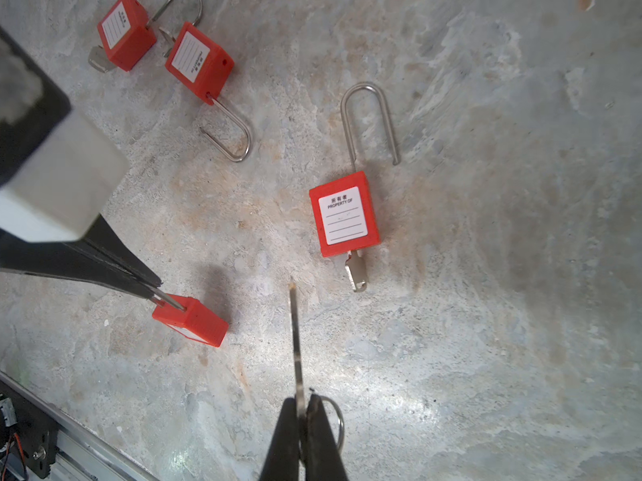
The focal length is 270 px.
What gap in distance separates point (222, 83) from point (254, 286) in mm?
164

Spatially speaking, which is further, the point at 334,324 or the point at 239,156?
the point at 239,156

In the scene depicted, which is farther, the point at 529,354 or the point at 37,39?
the point at 37,39

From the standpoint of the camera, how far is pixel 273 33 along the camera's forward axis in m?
0.222

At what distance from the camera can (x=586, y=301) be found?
163 millimetres

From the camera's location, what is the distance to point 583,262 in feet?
0.537

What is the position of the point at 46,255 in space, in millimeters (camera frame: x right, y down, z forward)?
(-126, 6, 112)

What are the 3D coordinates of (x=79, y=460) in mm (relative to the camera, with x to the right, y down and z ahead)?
(-295, 251, 285)

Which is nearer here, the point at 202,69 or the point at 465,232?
the point at 465,232

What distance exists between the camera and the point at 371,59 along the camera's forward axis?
200 mm

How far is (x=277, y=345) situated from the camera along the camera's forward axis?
21.5 centimetres

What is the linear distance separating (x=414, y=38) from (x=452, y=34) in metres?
0.022

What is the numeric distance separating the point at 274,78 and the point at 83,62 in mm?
247

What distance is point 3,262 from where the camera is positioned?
3.91 inches

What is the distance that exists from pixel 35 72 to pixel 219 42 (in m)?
0.215

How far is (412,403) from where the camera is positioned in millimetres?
186

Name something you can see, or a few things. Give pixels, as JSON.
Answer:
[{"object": "key", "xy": [295, 333]}]

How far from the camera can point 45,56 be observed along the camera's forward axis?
31.2 cm
